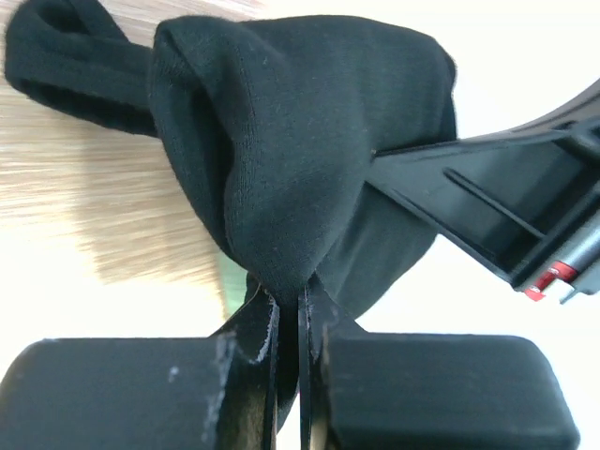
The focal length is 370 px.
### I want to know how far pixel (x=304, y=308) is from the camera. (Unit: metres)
0.097 m

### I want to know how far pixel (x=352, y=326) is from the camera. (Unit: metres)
0.085 m

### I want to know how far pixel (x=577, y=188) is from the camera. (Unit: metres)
0.146 m

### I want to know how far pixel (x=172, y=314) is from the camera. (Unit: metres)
0.252 m

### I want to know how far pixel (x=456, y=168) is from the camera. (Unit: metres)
0.156 m

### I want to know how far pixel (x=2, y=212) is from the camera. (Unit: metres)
0.165 m

